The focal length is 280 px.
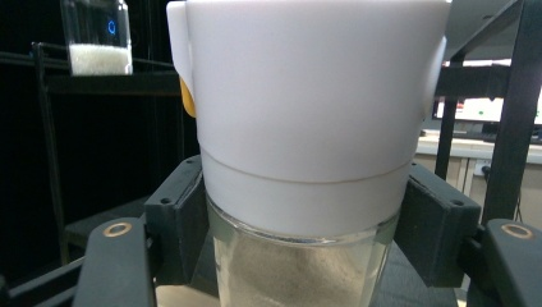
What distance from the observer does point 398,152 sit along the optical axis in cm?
6.5

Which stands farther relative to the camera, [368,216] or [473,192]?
[473,192]

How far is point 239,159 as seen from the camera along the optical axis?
65 mm

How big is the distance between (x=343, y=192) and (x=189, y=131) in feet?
4.744

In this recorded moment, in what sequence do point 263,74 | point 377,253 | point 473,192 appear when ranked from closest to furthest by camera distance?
point 263,74 < point 377,253 < point 473,192

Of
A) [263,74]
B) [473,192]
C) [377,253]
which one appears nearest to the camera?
[263,74]

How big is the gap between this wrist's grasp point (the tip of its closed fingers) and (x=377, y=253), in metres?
0.046

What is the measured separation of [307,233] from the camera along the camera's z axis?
2.63 inches

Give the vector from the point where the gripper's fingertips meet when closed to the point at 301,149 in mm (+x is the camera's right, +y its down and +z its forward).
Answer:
(-2, -8, -54)

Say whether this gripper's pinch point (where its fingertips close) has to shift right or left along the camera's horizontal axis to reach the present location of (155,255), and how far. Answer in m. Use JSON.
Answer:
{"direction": "left", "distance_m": 0.039}

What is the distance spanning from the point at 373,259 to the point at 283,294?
2.7 cm

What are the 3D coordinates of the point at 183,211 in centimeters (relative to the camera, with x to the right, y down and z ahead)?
(-2.3, 1.6, 7.4)

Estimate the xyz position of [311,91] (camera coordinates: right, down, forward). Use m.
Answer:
(0.008, -0.012, 0.054)

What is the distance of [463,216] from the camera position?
0.072m

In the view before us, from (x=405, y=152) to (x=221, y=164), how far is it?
0.148 feet

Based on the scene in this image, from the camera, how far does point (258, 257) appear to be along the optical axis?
0.237 ft

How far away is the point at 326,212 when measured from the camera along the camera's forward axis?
2.56 inches

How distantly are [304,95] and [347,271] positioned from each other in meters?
0.048

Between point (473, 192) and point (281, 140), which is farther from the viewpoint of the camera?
point (473, 192)

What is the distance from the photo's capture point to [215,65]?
60 mm

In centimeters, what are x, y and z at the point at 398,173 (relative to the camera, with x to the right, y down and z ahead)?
(3.2, 0.5, 6.9)

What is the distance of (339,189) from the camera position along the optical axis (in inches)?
2.49

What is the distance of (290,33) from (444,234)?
0.065 meters

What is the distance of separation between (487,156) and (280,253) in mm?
1340

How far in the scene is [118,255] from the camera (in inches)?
2.39

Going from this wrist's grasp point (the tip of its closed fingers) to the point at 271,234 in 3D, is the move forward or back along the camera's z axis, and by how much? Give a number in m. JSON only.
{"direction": "back", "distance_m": 0.044}

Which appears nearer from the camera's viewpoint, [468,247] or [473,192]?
[468,247]
